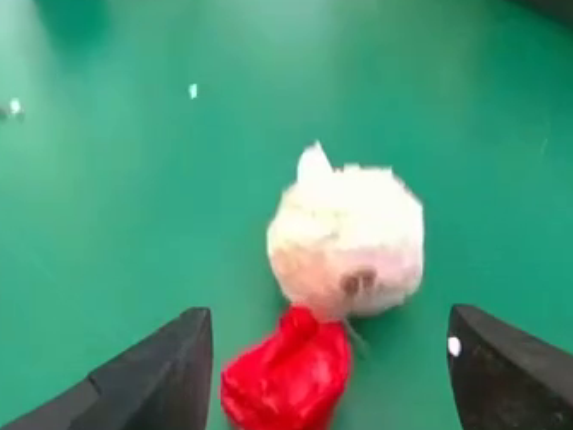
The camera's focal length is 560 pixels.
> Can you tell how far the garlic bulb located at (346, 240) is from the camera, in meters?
0.143
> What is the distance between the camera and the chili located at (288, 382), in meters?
0.127
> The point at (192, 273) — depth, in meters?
0.185
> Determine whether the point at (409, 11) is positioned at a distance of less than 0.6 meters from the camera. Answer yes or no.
Yes
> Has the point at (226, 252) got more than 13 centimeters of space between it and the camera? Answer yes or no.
Yes
